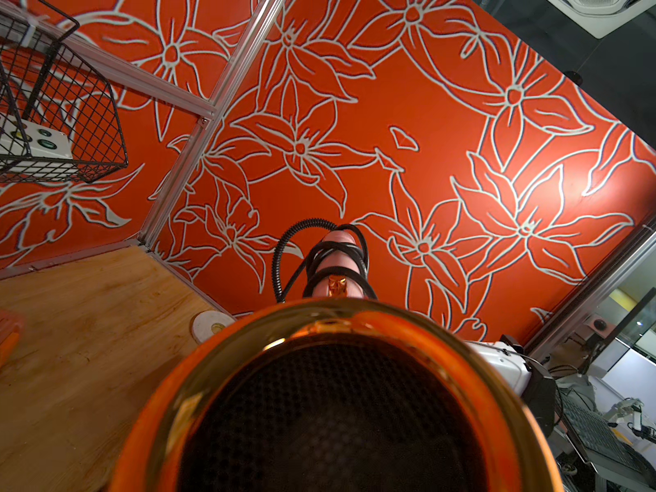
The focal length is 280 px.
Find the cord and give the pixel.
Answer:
(339, 269)

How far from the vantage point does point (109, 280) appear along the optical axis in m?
0.615

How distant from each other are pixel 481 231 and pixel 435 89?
0.348 meters

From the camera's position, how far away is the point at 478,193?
681 mm

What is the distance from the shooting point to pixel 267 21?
26.16 inches

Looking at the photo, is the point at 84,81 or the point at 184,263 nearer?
the point at 84,81

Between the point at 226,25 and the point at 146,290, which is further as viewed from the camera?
the point at 146,290

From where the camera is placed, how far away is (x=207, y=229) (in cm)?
81.2

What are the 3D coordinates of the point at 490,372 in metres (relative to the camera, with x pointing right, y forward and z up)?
(0.042, 0.071, -0.030)

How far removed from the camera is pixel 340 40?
2.167 ft

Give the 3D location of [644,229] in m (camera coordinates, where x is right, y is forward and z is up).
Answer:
(0.735, 0.624, 0.035)

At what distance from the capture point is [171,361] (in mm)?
559

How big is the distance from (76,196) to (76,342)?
0.869 ft

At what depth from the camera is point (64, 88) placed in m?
0.410

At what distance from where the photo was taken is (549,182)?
65.1 cm

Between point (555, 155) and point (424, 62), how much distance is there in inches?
14.67

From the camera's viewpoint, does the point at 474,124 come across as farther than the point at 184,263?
No

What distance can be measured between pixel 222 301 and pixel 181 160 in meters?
0.395
